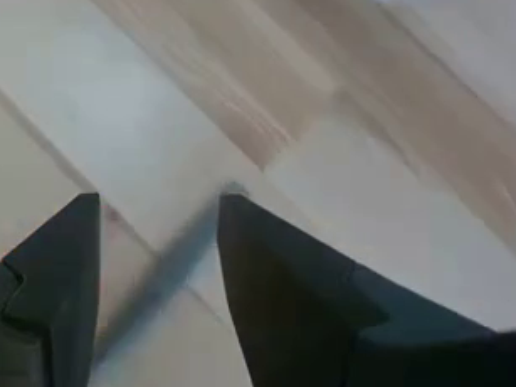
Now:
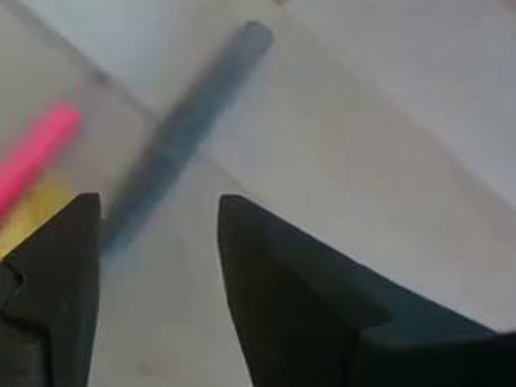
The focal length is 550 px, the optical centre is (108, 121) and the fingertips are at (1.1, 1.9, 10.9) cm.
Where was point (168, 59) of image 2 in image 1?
[169, 206]
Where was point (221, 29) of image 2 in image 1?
[212, 186]
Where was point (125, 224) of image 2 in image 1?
[124, 335]
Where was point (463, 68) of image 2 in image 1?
[405, 232]
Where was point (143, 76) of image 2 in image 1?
[147, 217]
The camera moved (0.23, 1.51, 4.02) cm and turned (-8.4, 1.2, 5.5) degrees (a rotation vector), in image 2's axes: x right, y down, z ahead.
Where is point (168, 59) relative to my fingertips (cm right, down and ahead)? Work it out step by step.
Match in image 1: (169, 206)
Lens distortion: small
With the camera's turn undone = (169, 206) rotated by (8.4, -1.2, -5.5) degrees = (161, 119)
Disparity in y = 119 - 59 = 60 px
Pixels from centre = 119 - 121 = -2 px
Depth = (focal length * move down - pixels from centre * move ahead) / disparity = (550 * 1.51 - (-2) * 4.02) / 60 = (830.5 - (-8.04)) / 60 = 838.54 / 60 = 14.0 cm
Right of the camera = (x - centre x) * depth / focal length = (168 - 108) * 14.0 / 550 = 1.5 cm
Down from the camera = (y - centre y) * depth / focal length = (59 - 121) * 14.0 / 550 = -1.6 cm
From the fingertips = (right, down, depth) - fingertips = (1.5, -1.6, 14.0) - (1.1, 1.9, 10.9) = (0.4, -3.5, 3.1) cm
If I closed now, would that point be between the fingertips? no
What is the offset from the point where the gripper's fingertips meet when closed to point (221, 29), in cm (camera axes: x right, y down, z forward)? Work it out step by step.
Match in image 1: (212, 186)
Lens distortion: small
With the camera's turn undone = (212, 186) rotated by (8.4, -1.2, -5.5) degrees = (201, 95)
Disparity in y = 95 - 29 = 66 px
Pixels from centre = 95 - 121 = -26 px
Depth = (focal length * move down - pixels from centre * move ahead) / disparity = (550 * 1.51 - (-26) * 4.02) / 66 = (830.5 - (-104.52)) / 66 = 935.02 / 66 = 14.2 cm
Right of the camera = (x - centre x) * depth / focal length = (221 - 108) * 14.2 / 550 = 2.9 cm
Down from the camera = (y - centre y) * depth / focal length = (29 - 121) * 14.2 / 550 = -2.4 cm
From the fingertips = (right, down, depth) - fingertips = (2.9, -2.4, 14.2) - (1.1, 1.9, 10.9) = (1.8, -4.3, 3.3) cm
If I closed now, would that point be between the fingertips? no
